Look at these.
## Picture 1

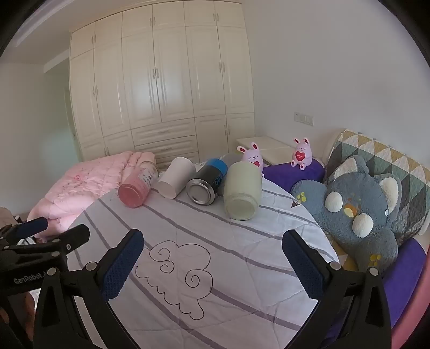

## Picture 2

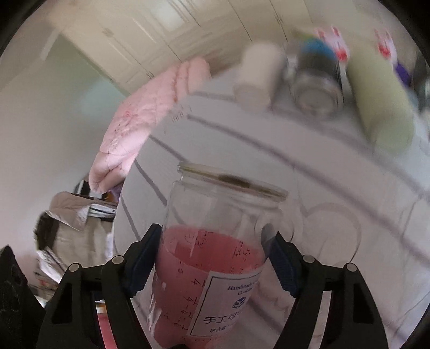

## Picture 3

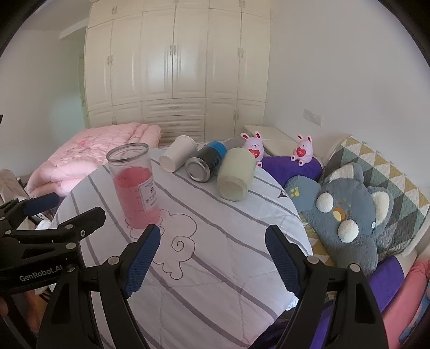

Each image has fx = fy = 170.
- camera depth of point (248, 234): 0.259 meters
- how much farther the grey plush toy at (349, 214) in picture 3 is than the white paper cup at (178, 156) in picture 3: 0.083 meters
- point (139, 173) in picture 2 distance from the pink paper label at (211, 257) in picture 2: 0.247 meters
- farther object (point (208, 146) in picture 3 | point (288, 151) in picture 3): point (288, 151) in picture 3
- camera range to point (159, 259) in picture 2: 0.084 meters
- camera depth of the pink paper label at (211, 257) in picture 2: 0.070 meters
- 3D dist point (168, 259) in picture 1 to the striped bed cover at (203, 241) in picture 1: 0.064 meters
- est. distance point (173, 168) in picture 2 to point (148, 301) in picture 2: 0.184 meters
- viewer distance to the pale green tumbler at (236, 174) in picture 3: 0.306 meters
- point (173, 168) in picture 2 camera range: 0.231 meters
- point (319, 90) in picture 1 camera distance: 0.882 meters
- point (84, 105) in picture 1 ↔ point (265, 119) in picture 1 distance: 2.260 meters
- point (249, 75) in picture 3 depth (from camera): 1.697 meters
